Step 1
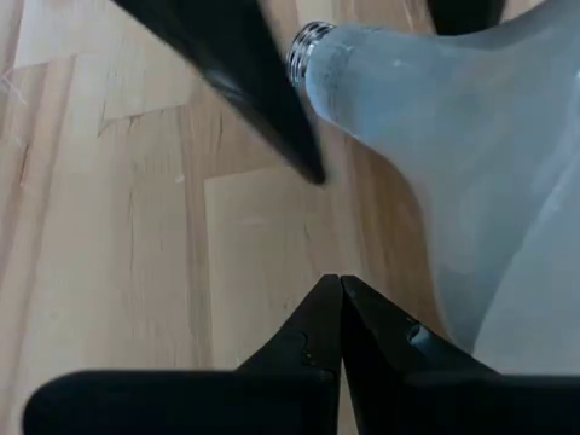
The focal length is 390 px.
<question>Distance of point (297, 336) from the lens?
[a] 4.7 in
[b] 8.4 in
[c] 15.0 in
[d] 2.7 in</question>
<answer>[d]</answer>
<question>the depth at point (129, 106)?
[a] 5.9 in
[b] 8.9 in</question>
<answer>[a]</answer>
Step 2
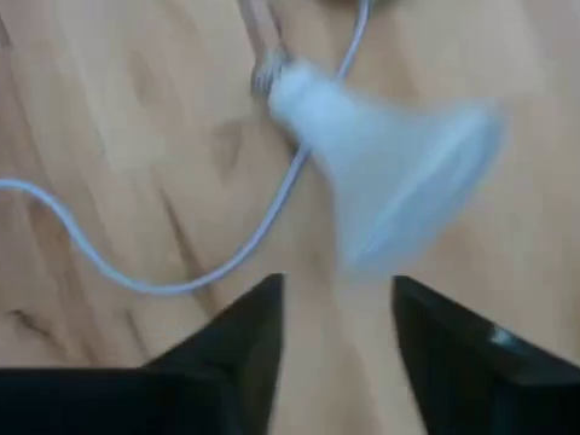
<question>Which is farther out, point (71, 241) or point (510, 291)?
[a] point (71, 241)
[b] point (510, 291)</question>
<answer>[b]</answer>
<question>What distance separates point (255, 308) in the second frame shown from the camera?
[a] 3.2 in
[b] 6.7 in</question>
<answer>[a]</answer>
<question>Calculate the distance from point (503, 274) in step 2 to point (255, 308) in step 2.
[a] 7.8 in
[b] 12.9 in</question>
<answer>[a]</answer>
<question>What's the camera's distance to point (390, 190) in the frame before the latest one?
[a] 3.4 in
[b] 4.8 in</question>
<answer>[b]</answer>
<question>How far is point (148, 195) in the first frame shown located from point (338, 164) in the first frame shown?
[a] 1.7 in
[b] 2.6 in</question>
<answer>[b]</answer>
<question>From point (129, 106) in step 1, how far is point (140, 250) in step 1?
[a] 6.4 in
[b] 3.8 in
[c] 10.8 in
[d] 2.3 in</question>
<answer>[d]</answer>
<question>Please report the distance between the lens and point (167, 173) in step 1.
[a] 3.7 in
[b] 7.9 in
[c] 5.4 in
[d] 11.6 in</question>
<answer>[c]</answer>
